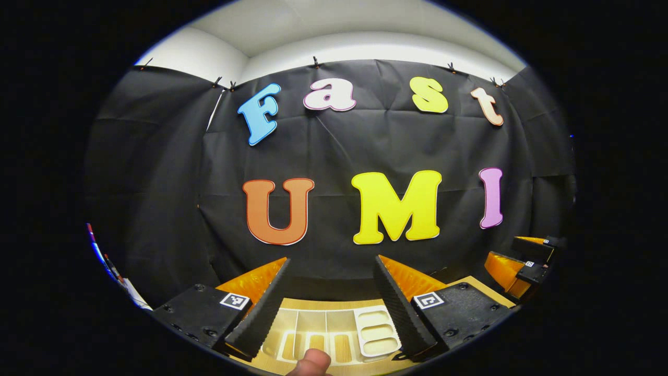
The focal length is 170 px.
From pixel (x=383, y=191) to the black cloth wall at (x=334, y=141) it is 291 mm.
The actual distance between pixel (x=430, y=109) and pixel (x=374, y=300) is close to 1003 mm.
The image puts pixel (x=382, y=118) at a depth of 610 mm.
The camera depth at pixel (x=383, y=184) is 588 mm.
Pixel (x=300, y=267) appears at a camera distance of 599 mm.
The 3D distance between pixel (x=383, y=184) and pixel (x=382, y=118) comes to 318 mm.
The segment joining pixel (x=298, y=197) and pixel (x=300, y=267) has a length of 326 mm.
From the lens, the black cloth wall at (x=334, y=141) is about 631 mm away.
